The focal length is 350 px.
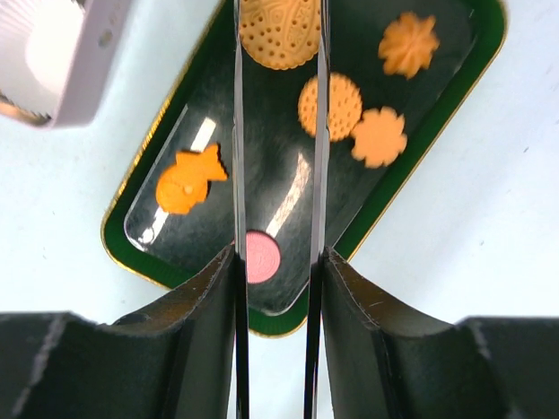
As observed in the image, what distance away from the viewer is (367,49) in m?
0.261

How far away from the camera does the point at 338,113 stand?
10.25 inches

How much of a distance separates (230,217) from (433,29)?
0.697 feet

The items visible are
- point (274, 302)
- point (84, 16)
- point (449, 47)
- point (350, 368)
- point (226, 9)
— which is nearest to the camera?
point (350, 368)

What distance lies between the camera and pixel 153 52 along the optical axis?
0.257 meters

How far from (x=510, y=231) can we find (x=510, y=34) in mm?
163

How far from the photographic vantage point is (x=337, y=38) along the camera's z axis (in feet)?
0.846

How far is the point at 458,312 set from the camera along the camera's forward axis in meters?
0.331

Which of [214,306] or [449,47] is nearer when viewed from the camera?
[214,306]

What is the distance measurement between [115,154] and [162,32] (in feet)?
0.322

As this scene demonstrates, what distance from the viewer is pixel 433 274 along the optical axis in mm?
318

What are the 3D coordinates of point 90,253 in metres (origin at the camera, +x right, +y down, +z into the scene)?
(-0.160, 0.037, 0.295)

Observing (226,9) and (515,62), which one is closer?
(226,9)

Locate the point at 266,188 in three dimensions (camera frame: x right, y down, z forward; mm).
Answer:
(-10, -17, 285)

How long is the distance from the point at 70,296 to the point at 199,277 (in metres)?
0.260

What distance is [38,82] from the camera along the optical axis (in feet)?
0.818

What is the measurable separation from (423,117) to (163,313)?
0.853 feet

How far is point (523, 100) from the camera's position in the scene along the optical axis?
280mm

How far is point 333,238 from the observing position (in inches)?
11.79

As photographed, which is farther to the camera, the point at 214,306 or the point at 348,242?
the point at 348,242

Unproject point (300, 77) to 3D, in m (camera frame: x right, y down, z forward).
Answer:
(0.016, -0.099, 0.264)

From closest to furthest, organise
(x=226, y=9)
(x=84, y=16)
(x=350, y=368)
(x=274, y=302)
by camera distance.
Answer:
(x=350, y=368), (x=84, y=16), (x=226, y=9), (x=274, y=302)
